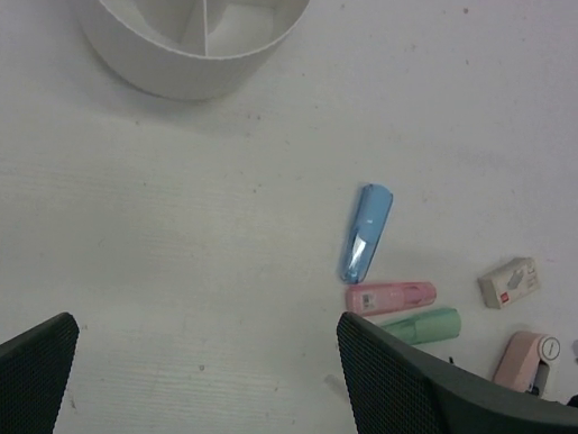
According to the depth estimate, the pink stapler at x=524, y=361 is 395 millimeters from the camera.
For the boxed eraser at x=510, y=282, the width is 35 millimeters.
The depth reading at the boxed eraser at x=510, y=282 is 398 millimeters.
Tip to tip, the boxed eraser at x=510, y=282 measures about 59 millimeters.
